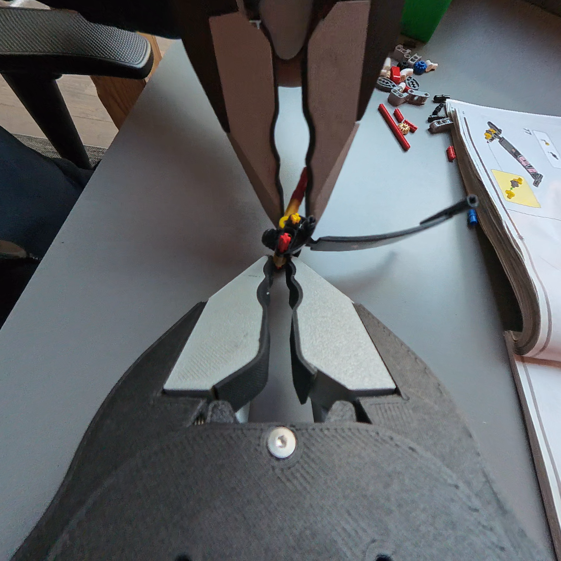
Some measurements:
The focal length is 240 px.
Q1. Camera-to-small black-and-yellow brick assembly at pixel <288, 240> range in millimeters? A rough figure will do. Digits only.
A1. 120

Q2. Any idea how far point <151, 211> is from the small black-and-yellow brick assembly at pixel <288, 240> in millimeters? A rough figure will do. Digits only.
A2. 128

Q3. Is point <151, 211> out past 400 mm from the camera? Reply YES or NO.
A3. NO

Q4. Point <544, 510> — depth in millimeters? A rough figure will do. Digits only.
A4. 131

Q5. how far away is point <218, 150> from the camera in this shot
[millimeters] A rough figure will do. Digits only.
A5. 213

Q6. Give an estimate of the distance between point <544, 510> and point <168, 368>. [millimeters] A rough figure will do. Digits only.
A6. 216

